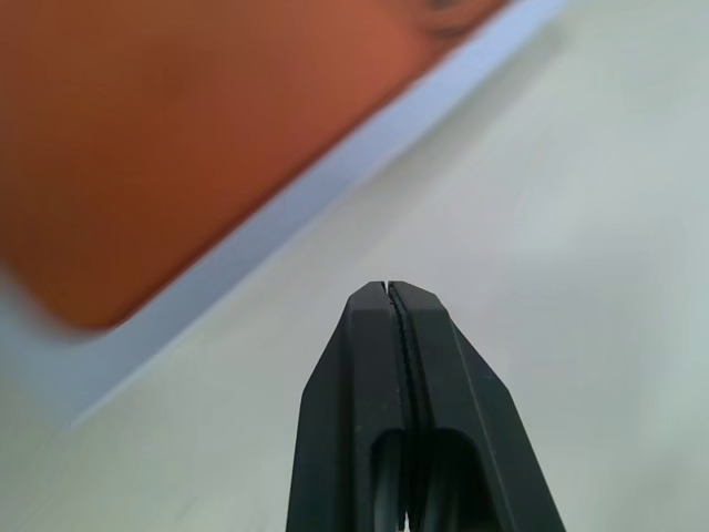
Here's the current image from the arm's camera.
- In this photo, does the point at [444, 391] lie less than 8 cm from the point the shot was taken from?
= Yes.
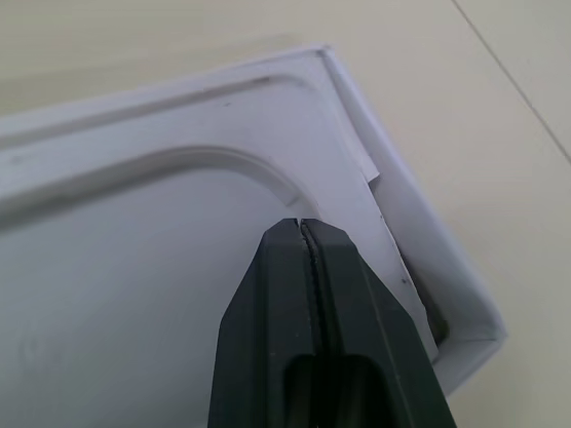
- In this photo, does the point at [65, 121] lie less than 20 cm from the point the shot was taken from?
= Yes.
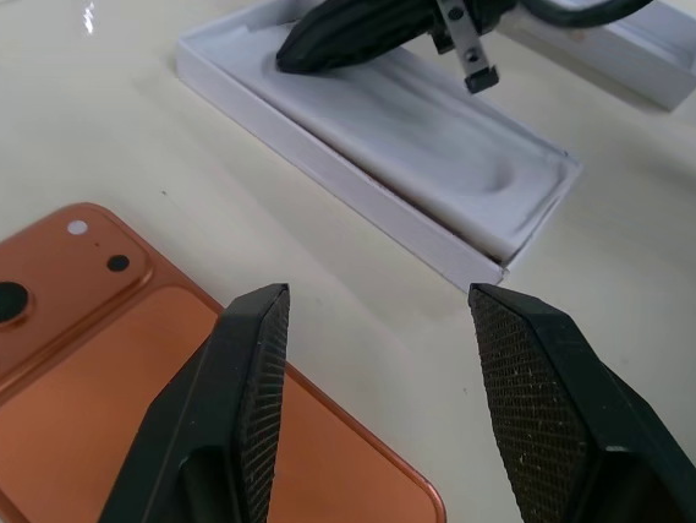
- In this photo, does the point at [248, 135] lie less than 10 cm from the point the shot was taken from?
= No.
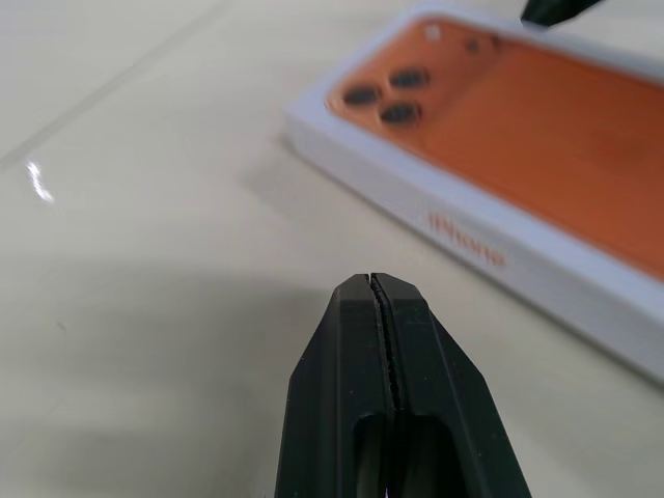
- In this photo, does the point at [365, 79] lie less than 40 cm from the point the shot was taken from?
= Yes.
